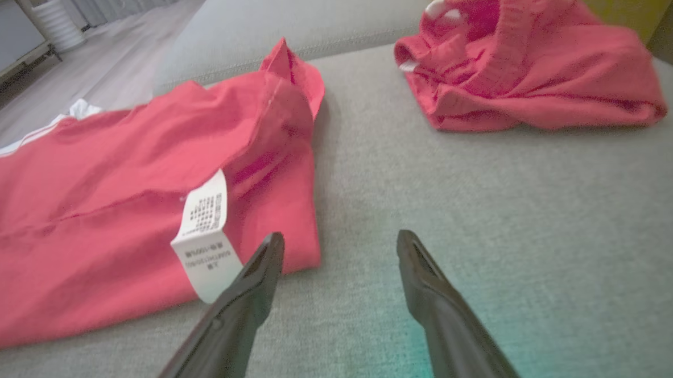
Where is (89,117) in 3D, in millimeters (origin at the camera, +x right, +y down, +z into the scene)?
(-240, -70, 272)

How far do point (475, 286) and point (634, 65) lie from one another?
17.1 centimetres

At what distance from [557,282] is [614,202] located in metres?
0.062

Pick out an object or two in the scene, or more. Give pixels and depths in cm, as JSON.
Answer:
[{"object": "garment", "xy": [113, 218], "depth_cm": 16.5}]

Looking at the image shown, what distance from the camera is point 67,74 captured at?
1.950 metres

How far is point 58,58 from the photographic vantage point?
7.444 feet

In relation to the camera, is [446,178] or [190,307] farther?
[446,178]

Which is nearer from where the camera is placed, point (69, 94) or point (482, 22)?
point (482, 22)

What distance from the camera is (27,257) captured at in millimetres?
157

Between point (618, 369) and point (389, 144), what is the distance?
0.151 metres

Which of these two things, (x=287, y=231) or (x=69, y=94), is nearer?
(x=287, y=231)

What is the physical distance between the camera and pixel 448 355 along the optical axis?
6.2 centimetres

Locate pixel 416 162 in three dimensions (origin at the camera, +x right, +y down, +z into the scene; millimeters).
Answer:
(49, -16, 173)

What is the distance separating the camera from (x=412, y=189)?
0.158 meters

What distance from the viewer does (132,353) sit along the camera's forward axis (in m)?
0.117

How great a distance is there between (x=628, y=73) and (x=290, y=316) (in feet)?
0.772

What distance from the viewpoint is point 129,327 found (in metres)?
0.126

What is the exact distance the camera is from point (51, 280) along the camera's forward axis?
138mm
